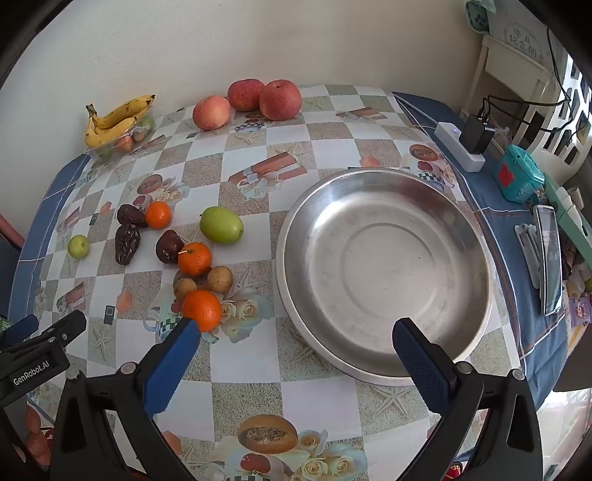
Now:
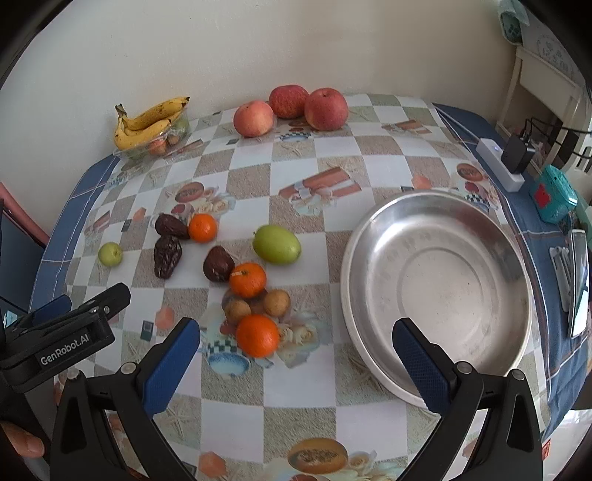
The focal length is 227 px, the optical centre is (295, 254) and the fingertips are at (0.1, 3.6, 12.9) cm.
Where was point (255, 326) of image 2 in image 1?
[198, 301]
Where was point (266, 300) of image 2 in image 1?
[209, 277]
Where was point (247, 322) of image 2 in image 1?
[190, 297]
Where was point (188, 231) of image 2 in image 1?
[146, 219]
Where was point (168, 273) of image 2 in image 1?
[127, 259]
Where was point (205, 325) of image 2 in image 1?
[158, 305]
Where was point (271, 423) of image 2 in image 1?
[219, 399]
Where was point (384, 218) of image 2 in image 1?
[324, 195]
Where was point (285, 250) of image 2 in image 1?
[227, 229]
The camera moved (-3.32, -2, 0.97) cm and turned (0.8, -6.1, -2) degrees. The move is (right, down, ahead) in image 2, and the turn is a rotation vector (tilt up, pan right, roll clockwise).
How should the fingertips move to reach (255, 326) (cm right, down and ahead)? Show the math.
Same point in image 1: (198, 301)
Lens distortion: too large to triangulate
Estimated depth ≈ 17.7 cm
Right of the camera ≈ -3.2 cm
Down from the camera ≈ 5.9 cm
Offset = (right, down, depth) - fingertips = (-3.2, 5.9, 17.7) - (0.1, 3.6, 12.9) = (-3.3, 2.3, 4.8) cm
Would closing now pinch that exact spot? no
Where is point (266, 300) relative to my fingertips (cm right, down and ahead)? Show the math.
Same point in image 1: (209, 277)
Lens distortion: too large to triangulate
Estimated depth ≈ 19.8 cm
Right of the camera = (x - centre x) × depth / focal length = (266 - 295) × 19.8 / 227 = -2.5 cm
Down from the camera = (y - centre y) × depth / focal length = (300 - 254) × 19.8 / 227 = 4.0 cm
Offset = (right, down, depth) - fingertips = (-2.5, 4.0, 19.8) - (0.1, 3.6, 12.9) = (-2.6, 0.4, 6.9) cm
Would closing now pinch that exact spot? no
